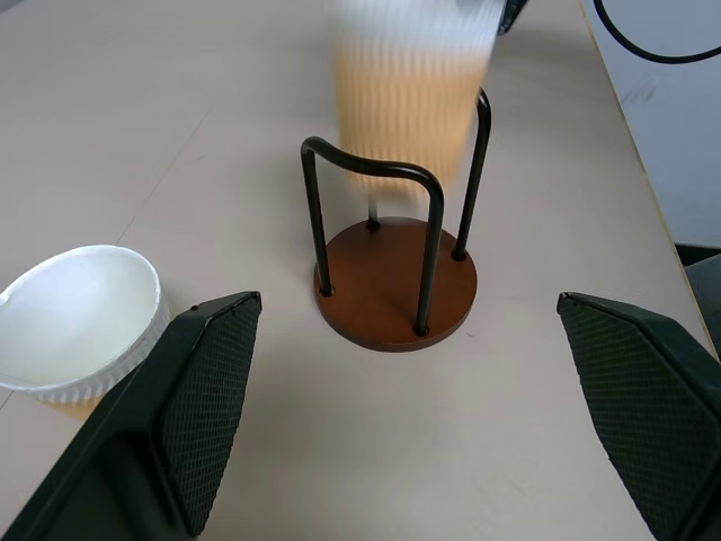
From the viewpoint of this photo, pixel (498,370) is 25 centimeters away.
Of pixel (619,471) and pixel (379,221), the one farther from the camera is pixel (379,221).
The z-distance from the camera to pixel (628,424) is 8 centimeters.
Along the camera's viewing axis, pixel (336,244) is 30 centimeters out.
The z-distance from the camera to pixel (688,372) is 6 centimeters.
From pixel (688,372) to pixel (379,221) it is 25 centimeters.
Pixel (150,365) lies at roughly 7 centimeters from the camera.
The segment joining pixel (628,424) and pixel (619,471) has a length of 1 centimeter.
